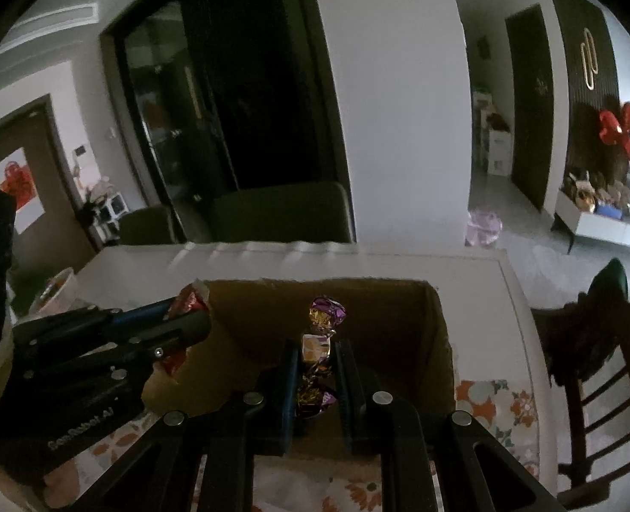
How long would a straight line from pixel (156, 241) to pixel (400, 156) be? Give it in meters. 1.056 meters
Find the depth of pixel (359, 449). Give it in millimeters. 62 millimeters
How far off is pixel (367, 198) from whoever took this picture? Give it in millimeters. 1279 millimeters
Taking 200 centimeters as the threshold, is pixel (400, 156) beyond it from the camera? no
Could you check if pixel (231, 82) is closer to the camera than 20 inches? no
